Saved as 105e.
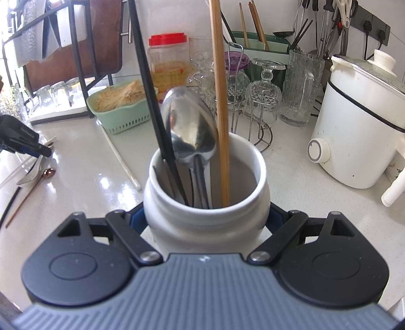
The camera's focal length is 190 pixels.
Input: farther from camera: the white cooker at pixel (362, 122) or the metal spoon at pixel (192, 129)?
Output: white cooker
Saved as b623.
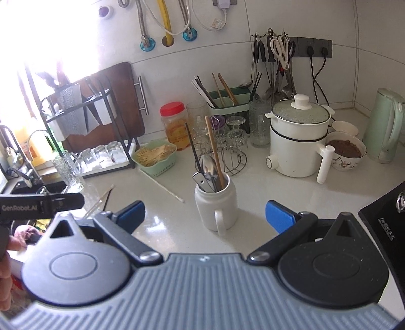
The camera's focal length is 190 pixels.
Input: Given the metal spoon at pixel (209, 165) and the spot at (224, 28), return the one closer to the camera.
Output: metal spoon at pixel (209, 165)
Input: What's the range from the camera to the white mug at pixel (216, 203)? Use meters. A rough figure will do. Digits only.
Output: 0.35
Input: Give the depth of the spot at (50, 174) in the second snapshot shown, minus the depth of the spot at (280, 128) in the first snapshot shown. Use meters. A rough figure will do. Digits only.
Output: 0.39
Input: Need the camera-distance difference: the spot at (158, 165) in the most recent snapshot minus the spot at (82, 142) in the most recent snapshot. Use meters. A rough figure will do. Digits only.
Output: -0.10
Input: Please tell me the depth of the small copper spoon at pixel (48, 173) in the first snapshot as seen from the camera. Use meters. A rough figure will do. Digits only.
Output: 0.25
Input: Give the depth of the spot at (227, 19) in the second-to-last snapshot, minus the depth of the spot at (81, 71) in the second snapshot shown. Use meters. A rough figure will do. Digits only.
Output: -0.19
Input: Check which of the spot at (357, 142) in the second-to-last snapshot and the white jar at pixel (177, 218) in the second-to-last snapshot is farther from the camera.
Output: spot at (357, 142) in the second-to-last snapshot
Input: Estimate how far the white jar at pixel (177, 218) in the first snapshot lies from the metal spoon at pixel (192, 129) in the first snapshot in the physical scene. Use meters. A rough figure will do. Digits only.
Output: 0.04
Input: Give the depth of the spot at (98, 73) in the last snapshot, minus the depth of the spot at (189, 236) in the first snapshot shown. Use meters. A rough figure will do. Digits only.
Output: 0.50
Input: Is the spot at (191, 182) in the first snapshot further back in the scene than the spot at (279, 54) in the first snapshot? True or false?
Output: false
